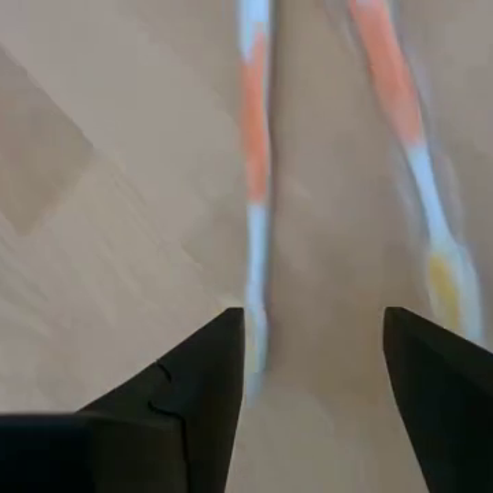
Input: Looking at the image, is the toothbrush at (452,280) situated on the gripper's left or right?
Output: Right.
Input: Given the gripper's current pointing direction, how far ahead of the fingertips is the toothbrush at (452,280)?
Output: Roughly 2.6 cm.
